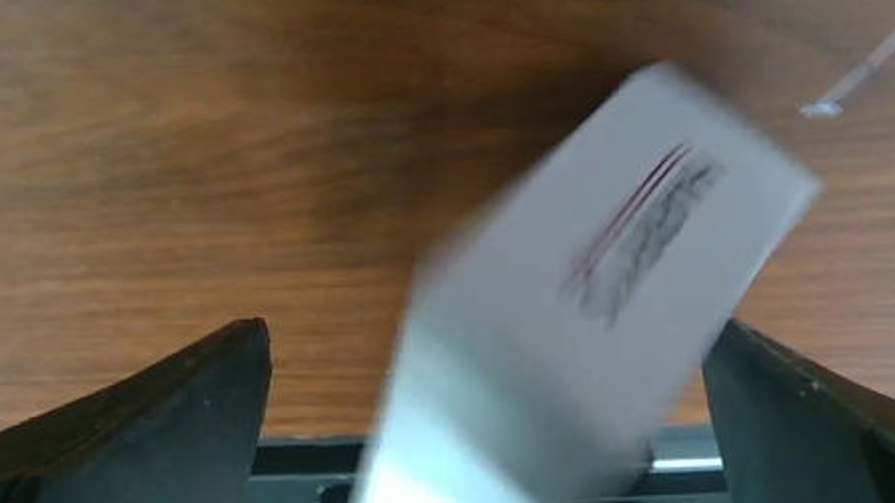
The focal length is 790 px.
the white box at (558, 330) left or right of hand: right
